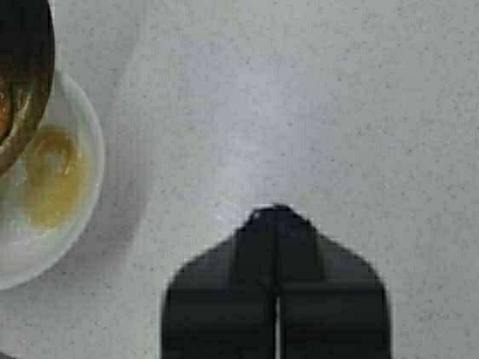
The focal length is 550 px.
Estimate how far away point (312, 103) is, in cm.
36.1
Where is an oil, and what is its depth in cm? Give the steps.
Location: (54, 186)
Edge pixels: (47, 228), (60, 127)
Size in pixels = sqrt((60 - 47)^2 + (228 - 127)^2) = 102 px
Actual size: about 6.7 cm
Distance from the camera = focal length * actual size / size in pixels = 550 * 6.7 / 102 = 36.1 cm
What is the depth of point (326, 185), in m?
0.351
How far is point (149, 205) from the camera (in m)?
0.367
